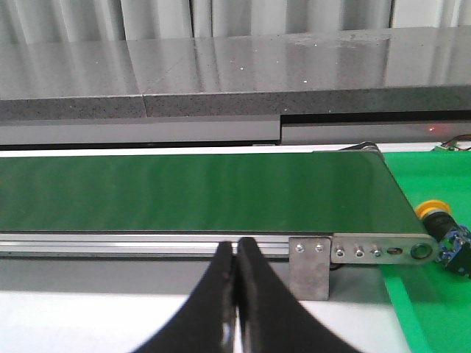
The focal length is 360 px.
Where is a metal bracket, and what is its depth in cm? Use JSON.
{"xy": [310, 265], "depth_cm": 28.7}
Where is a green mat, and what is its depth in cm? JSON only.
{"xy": [435, 177], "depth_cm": 43.8}
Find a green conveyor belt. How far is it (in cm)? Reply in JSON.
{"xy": [190, 192], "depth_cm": 34.6}
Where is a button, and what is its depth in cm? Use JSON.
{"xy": [444, 230], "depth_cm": 31.5}
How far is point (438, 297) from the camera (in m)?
0.291
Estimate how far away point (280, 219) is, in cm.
29.7
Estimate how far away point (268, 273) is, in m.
0.090
